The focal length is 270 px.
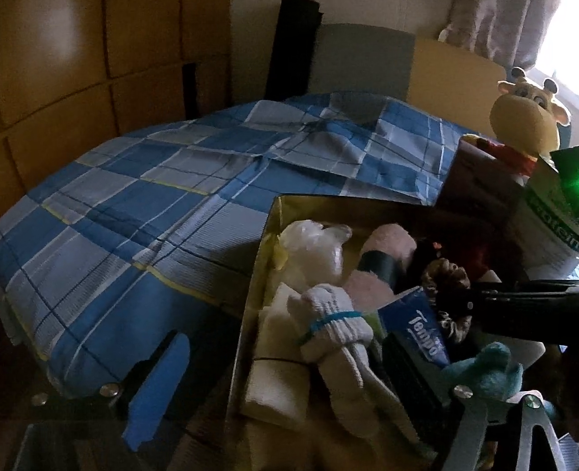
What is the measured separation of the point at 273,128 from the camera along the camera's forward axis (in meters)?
0.629

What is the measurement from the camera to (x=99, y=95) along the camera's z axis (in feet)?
2.007

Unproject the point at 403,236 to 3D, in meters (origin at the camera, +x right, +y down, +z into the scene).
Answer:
(0.113, -0.001, 0.256)

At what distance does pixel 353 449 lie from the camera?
14.2 cm

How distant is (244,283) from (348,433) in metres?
0.167

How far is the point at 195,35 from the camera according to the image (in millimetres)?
898

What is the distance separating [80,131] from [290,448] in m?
0.897

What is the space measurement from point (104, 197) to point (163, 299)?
0.897 feet

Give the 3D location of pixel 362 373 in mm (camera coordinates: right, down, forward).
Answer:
(43, 79, 140)

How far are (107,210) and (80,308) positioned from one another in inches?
7.53

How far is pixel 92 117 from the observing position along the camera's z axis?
624 millimetres

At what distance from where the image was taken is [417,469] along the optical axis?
0.123m

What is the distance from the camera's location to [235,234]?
12.62 inches

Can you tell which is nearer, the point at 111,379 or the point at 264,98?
the point at 111,379

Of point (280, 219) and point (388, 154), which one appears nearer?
point (280, 219)

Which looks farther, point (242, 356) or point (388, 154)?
point (388, 154)

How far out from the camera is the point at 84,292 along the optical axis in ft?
0.765

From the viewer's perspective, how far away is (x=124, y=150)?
545 millimetres

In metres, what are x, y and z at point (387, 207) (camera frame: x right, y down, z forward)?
(0.112, -0.033, 0.299)

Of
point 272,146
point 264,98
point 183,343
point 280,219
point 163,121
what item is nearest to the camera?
point 183,343

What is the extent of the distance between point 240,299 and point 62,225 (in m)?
0.333

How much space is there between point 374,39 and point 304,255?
0.974 metres

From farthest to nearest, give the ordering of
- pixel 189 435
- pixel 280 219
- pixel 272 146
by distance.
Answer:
pixel 272 146 → pixel 280 219 → pixel 189 435
